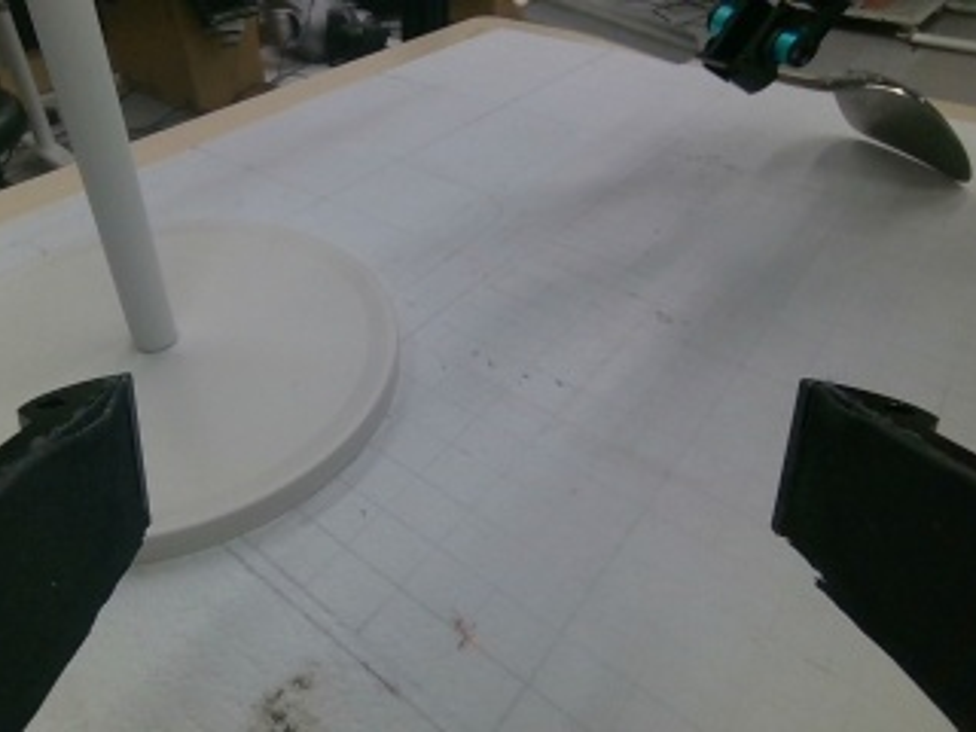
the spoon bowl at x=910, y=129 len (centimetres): 8.9
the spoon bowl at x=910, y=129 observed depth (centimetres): 42.1
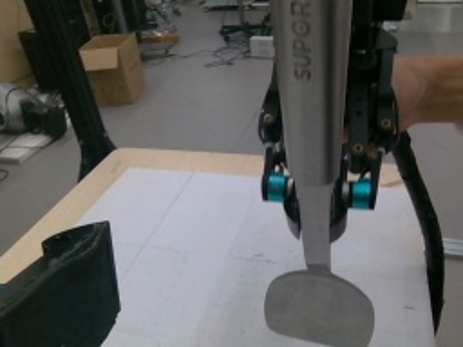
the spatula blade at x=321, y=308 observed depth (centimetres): 31.0
